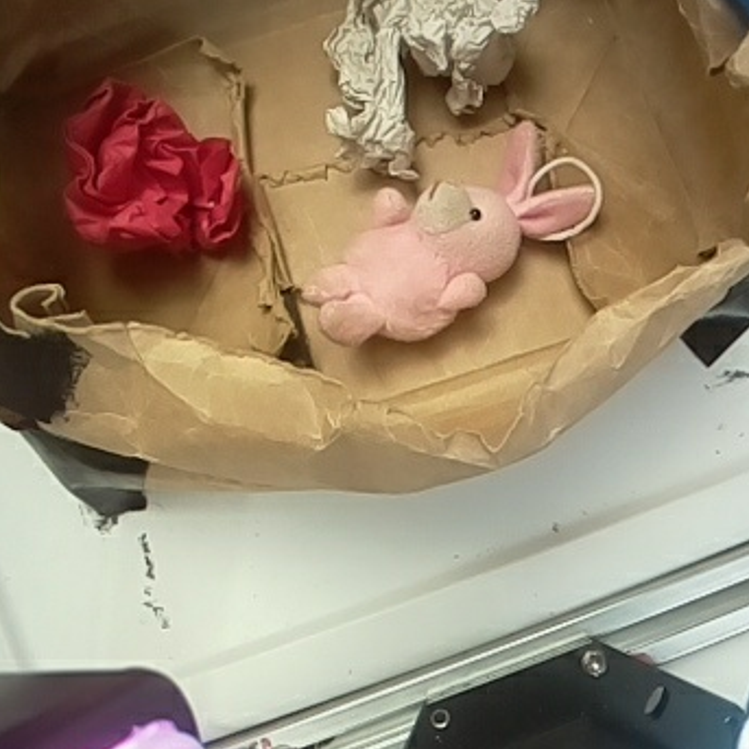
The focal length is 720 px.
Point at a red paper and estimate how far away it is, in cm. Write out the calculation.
Pixel: (153, 186)
Edge pixels: (70, 165), (239, 165)
Size in pixels = 239 - 70 = 169 px
Actual size ≈ 5.4 cm
Distance = focal length · actual size / size in pixels = 720 · 5.4 / 169 = 23.0 cm
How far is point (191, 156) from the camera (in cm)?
23.9
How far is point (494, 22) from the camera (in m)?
0.230
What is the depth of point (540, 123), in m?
0.270
